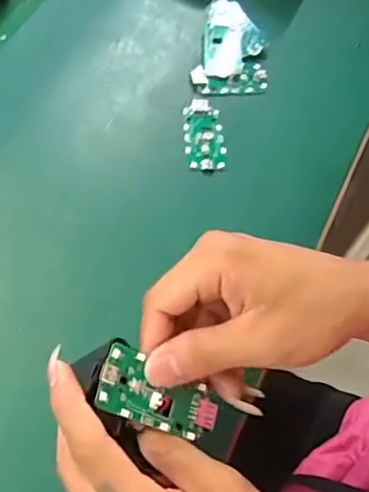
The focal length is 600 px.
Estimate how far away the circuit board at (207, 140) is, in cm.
47.0
